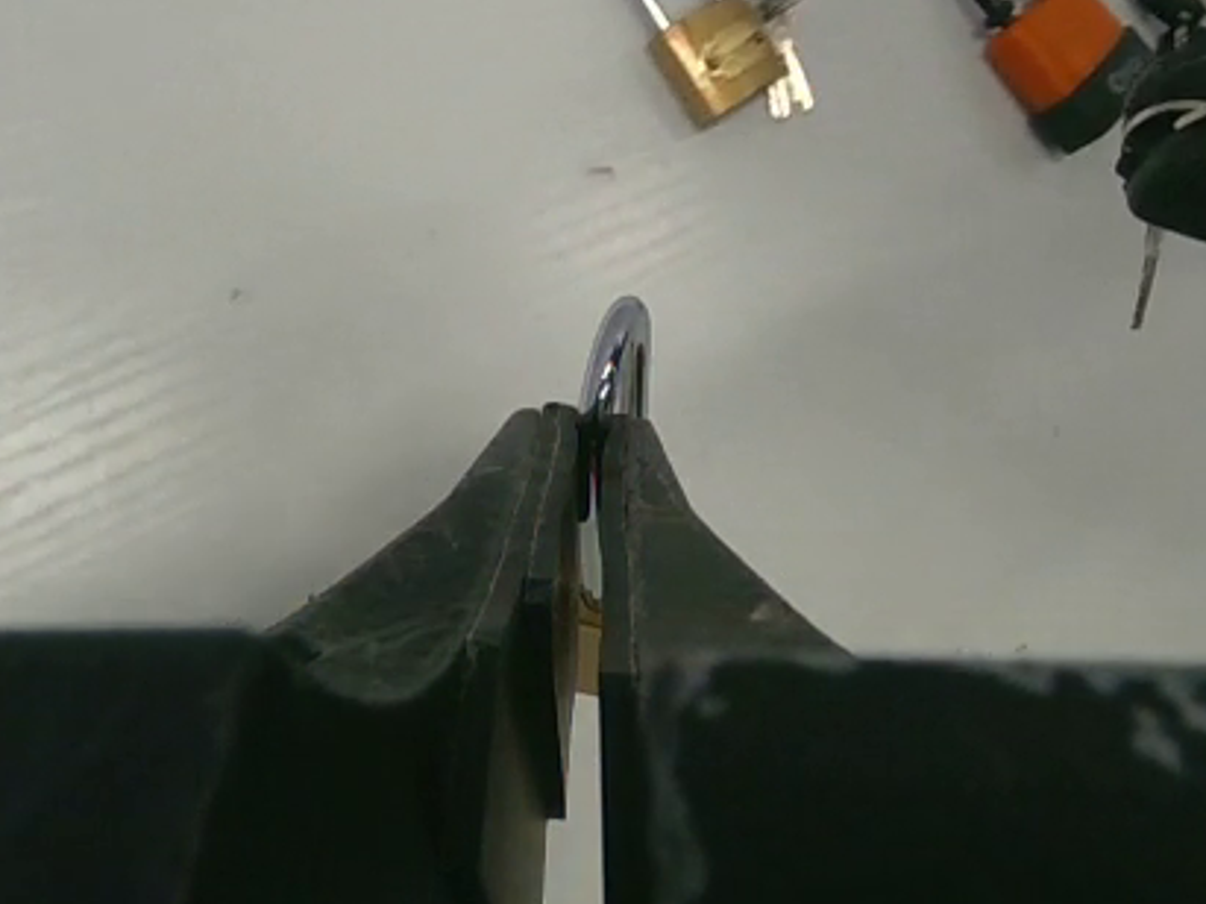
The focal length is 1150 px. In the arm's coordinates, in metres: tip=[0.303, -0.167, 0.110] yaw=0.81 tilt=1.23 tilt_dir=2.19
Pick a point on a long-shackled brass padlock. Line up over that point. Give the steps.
Long-shackled brass padlock: pixel (717, 57)
Spot straight below the gripper: (380, 508)
Offset right in the image ~ 0.073 m
Offset up in the image ~ 0.115 m
Image right, in the arm's axes = (cos(yaw), sin(yaw)) = (cos(0.81), sin(0.81)) = (0.689, 0.724)
Image up, in the arm's axes = (-sin(yaw), cos(yaw)) = (-0.724, 0.689)
Move = offset right * image right + offset up * image up = 0.073 * (0.689, 0.724) + 0.115 * (-0.724, 0.689) = (-0.033, 0.132) m
New position = tip + move = (0.303, -0.167) + (-0.033, 0.132) = (0.270, -0.035) m
Distance to move = sqrt((-0.033)**2 + 0.132**2) = 0.136 m
Lined up before the move (within 0.02 m)? 0.136 >= 0.02, so no
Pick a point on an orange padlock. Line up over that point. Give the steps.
Orange padlock: pixel (1049, 63)
Spot straight below the gripper: (380, 508)
Offset right in the image ~ 0.186 m
Offset up in the image ~ 0.140 m
Image right, in the arm's axes = (cos(yaw), sin(yaw)) = (cos(0.81), sin(0.81)) = (0.689, 0.724)
Image up, in the arm's axes = (-sin(yaw), cos(yaw)) = (-0.724, 0.689)
Move = offset right * image right + offset up * image up = 0.186 * (0.689, 0.724) + 0.140 * (-0.724, 0.689) = (0.027, 0.231) m
New position = tip + move = (0.303, -0.167) + (0.027, 0.231) = (0.330, 0.064) m
Distance to move = sqrt(0.027**2 + 0.231**2) = 0.233 m
Lined up before the move (within 0.02 m)? 0.233 >= 0.02, so no
